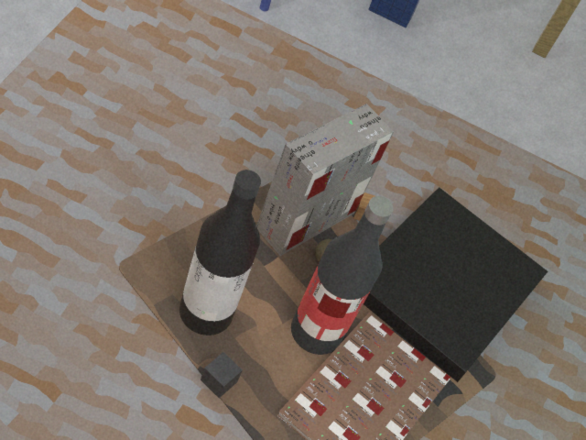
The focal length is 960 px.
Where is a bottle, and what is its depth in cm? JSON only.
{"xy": [222, 260], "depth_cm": 116.9}
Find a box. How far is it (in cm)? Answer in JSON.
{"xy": [322, 178], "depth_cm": 129.9}
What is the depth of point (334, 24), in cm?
286.0
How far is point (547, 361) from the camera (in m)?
1.426
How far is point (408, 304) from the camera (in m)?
1.383
